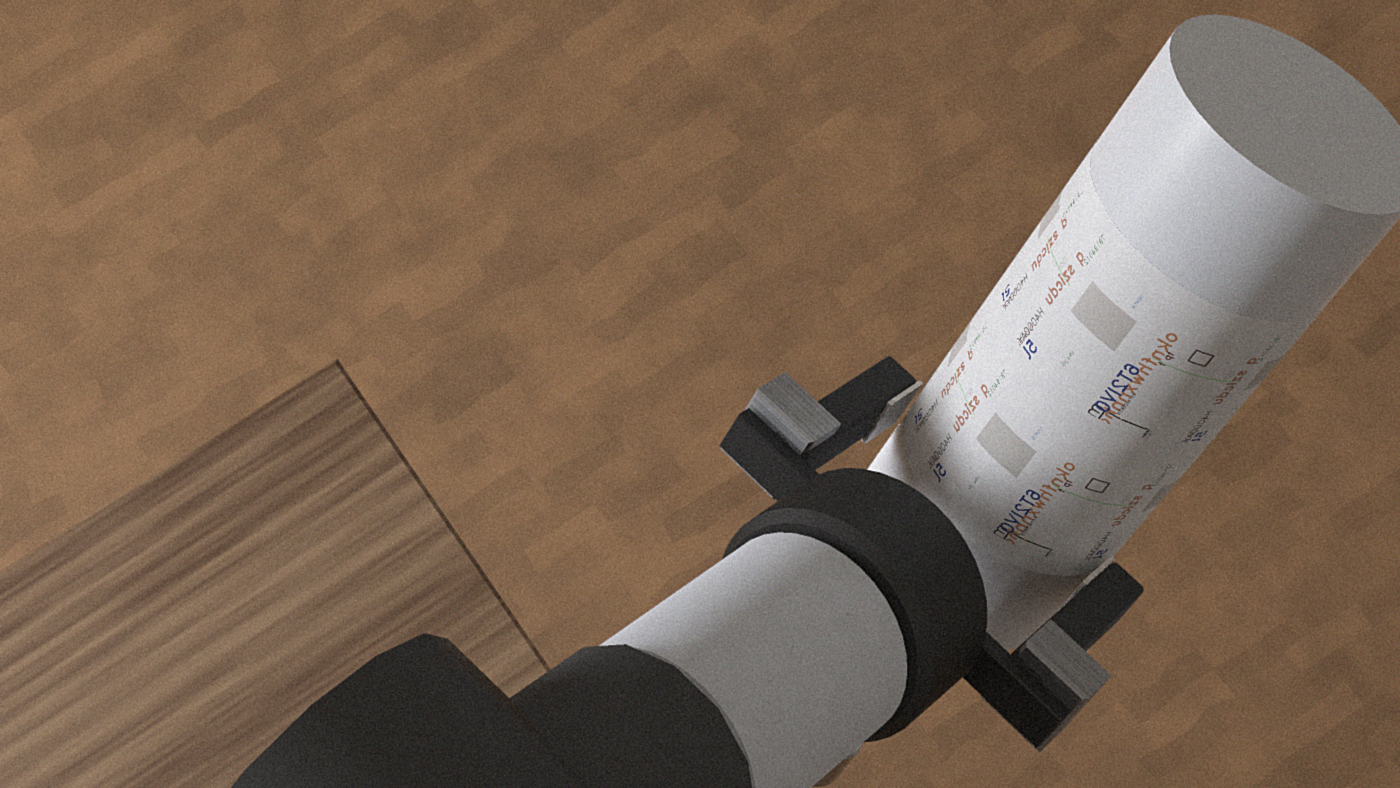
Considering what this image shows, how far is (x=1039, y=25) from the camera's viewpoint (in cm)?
205.3

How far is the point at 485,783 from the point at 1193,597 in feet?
4.86

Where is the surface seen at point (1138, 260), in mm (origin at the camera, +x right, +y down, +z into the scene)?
(114, -35, 571)

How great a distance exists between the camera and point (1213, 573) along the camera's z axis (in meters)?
1.87

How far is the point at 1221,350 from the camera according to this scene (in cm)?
57.9

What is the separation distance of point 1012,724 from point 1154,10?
1.56 m

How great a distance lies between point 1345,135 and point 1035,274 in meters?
0.09

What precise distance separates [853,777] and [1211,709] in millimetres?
305

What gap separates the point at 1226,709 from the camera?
1830 mm

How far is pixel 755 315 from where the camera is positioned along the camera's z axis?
1.96m

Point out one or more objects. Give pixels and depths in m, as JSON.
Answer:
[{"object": "bottle", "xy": [1147, 308], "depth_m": 0.575}]

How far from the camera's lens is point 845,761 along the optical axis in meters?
0.75

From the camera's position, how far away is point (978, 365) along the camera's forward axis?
62.3 cm

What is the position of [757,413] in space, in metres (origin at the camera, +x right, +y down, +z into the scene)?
(0.016, 0.006, 0.628)

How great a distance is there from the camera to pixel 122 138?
2020mm

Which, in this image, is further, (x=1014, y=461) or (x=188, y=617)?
(x=188, y=617)

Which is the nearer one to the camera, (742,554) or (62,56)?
(742,554)

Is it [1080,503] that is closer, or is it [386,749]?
[386,749]
